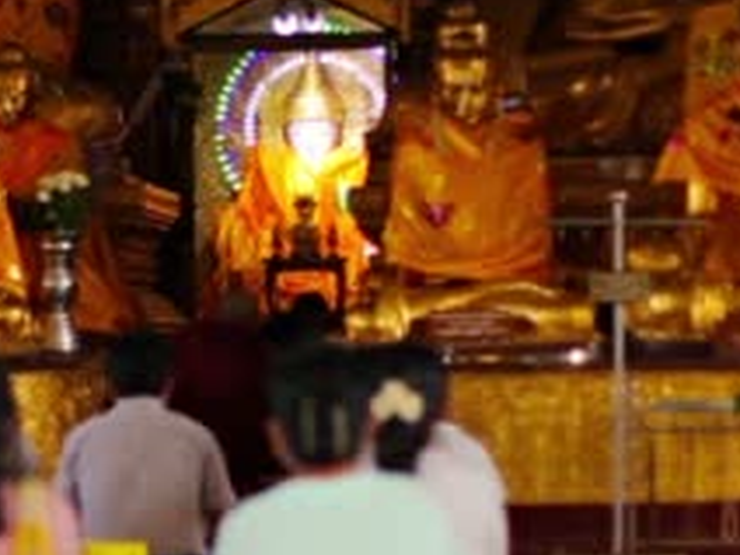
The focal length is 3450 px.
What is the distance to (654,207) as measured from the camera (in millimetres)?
13962

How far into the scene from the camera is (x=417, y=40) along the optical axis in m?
16.1

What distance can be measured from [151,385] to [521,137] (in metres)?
5.28

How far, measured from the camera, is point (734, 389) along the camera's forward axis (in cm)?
1222

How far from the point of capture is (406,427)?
21.0 feet

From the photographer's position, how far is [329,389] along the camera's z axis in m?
5.65

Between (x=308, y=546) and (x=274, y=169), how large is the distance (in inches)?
404

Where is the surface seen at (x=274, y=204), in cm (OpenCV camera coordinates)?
(-44, -34, 1577)

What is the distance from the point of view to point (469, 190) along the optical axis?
13629 millimetres

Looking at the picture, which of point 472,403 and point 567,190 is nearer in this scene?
point 472,403

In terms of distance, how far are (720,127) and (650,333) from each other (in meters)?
0.99

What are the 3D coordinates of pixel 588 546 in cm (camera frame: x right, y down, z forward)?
(77, 94, 1213)

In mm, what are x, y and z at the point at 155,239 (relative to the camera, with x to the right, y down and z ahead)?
(-966, -173, 15515)

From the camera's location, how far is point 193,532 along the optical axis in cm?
890

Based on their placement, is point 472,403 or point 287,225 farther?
point 287,225

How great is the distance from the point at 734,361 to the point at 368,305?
162cm

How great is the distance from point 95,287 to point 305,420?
856 centimetres

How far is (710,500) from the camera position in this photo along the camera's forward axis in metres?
12.2

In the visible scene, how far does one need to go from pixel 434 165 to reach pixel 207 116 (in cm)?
280

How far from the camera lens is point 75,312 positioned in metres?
13.9
